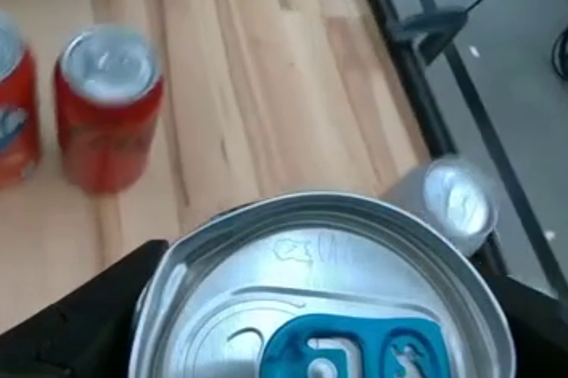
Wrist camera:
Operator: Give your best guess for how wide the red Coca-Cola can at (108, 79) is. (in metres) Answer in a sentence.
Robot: The red Coca-Cola can at (108, 79) has a width of 0.059 metres.
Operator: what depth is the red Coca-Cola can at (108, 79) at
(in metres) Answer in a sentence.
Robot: The camera sees the red Coca-Cola can at (108, 79) at a depth of 0.293 metres.
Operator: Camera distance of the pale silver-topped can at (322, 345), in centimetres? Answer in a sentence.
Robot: In camera coordinates, the pale silver-topped can at (322, 345) has a depth of 6.7 centimetres.
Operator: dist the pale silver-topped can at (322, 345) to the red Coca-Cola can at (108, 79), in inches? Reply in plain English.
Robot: Straight-line distance, the pale silver-topped can at (322, 345) to the red Coca-Cola can at (108, 79): 10.0 inches.
